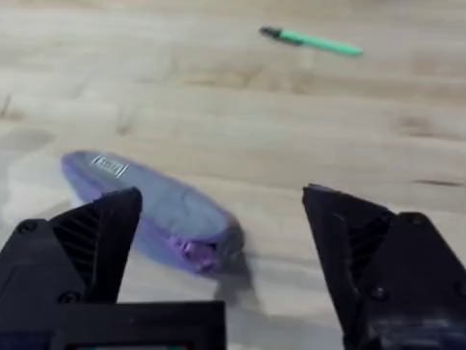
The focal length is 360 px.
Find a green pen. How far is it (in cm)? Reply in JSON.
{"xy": [294, 38], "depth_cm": 50.7}
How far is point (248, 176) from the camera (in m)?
0.449
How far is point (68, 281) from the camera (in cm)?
11.5
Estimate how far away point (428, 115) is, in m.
0.444
